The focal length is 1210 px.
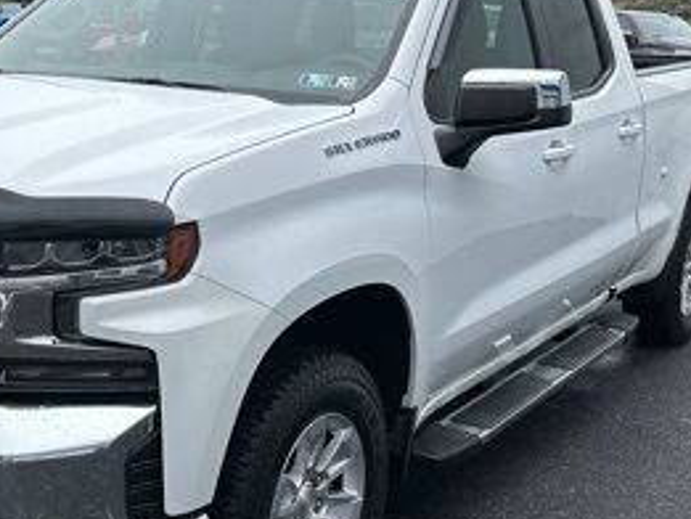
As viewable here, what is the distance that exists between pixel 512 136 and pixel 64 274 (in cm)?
190

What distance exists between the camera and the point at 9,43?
4.28 meters

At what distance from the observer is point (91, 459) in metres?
2.45

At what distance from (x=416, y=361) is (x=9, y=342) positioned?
1381 mm

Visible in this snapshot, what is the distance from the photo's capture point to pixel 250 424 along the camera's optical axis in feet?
9.33

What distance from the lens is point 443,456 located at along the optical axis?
12.1 feet

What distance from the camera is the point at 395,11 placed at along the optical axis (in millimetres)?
3707

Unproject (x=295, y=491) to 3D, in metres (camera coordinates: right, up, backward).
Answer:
(-0.13, -0.59, -3.10)

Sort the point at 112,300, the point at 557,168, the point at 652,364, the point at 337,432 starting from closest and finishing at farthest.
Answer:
the point at 112,300 < the point at 337,432 < the point at 557,168 < the point at 652,364

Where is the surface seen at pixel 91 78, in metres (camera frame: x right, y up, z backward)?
(-0.80, 0.57, -3.75)

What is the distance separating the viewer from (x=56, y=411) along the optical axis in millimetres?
2472

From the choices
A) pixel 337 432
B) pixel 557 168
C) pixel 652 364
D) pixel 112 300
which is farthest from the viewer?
pixel 652 364

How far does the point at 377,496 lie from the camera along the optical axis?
11.2 feet

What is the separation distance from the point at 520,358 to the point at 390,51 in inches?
57.2

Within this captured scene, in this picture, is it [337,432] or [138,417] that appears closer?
[138,417]

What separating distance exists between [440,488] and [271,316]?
1.90 m

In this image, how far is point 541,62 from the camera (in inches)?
177

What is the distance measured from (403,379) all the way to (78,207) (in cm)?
137

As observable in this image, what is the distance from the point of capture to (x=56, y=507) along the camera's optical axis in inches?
96.4

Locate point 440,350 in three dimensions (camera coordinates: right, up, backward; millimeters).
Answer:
(274, -268, -3625)

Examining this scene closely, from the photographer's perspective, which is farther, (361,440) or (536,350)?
(536,350)

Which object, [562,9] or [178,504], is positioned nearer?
[178,504]

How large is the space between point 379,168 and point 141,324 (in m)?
0.98
